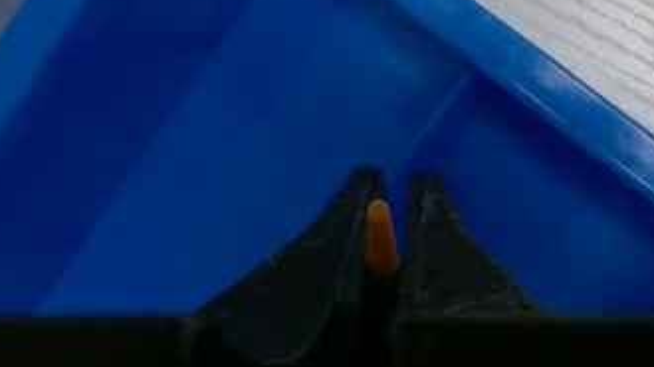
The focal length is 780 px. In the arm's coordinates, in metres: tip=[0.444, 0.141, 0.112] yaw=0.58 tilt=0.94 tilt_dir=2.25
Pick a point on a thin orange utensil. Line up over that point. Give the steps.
Thin orange utensil: at (381, 231)
Where the gripper would land: (458, 171)
Gap right in the picture ≈ 0.004 m
Gap up in the picture ≈ -0.003 m
Picture right, in the arm's axes = (cos(yaw), sin(yaw)) = (cos(0.58), sin(0.58)) = (0.836, 0.548)
Picture up, in the arm's axes = (-sin(yaw), cos(yaw)) = (-0.548, 0.836)
Move = gap right × picture right + gap up × picture up = 0.004 × (0.836, 0.548) + (-0.003) × (-0.548, 0.836) = (0.005, 0.000) m
Target = tip + move = (0.444, 0.141) + (0.005, 0.000) = (0.449, 0.141) m
Length of the move = √(0.005² + 0.000²) = 0.005 m
Already lined up (within 0.02 m)? 0.005 < 0.02, so yes
